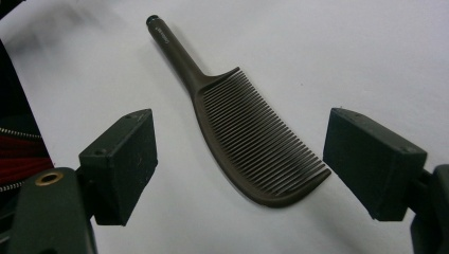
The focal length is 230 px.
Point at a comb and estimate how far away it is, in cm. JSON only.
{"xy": [245, 130], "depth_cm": 16.2}
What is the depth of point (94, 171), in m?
0.068
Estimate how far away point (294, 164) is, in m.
0.141
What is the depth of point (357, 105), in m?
0.146
